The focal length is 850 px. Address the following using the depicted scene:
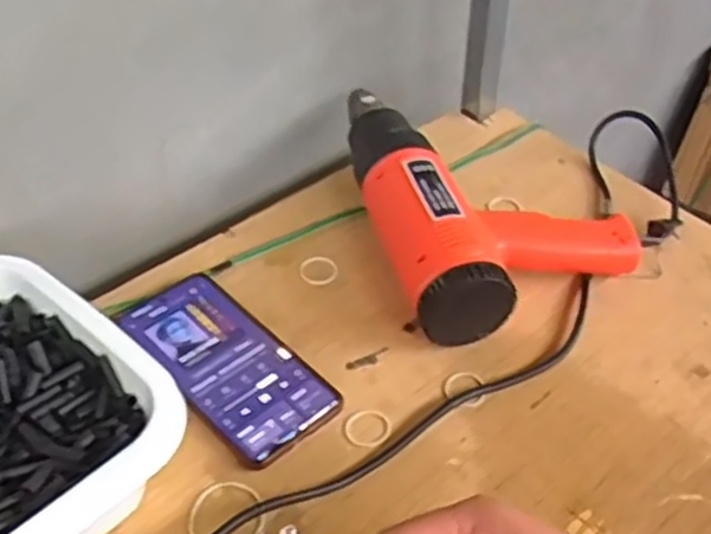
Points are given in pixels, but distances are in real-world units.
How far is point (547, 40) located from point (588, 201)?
0.40 meters

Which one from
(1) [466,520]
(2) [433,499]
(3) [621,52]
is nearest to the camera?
(1) [466,520]

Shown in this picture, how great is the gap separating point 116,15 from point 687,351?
1.581ft

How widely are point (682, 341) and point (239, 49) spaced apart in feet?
1.39

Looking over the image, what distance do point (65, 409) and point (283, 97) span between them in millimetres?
362

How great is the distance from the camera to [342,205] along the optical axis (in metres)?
0.72

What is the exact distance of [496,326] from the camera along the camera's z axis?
59.5 centimetres

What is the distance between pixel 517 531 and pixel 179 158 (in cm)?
45.4

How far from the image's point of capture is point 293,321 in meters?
0.63

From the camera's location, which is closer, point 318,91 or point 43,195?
point 43,195

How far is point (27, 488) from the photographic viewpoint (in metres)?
0.45

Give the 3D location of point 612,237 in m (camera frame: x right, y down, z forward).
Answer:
(0.200, -0.023, 0.641)

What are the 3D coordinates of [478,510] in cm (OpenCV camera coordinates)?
(5.8, 11.3, 38.5)

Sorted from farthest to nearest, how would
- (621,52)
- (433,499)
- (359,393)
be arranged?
(621,52) > (359,393) > (433,499)

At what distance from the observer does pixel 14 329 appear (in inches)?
20.90

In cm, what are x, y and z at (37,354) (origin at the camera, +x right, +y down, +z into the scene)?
(-18.4, 5.2, 51.5)

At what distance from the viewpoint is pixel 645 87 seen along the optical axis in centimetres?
123.7

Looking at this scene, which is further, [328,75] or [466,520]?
[328,75]

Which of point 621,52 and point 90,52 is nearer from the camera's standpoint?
point 90,52

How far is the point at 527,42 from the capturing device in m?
1.06

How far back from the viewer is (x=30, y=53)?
603mm

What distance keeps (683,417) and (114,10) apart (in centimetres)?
49.6

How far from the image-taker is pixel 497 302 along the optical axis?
0.58 meters
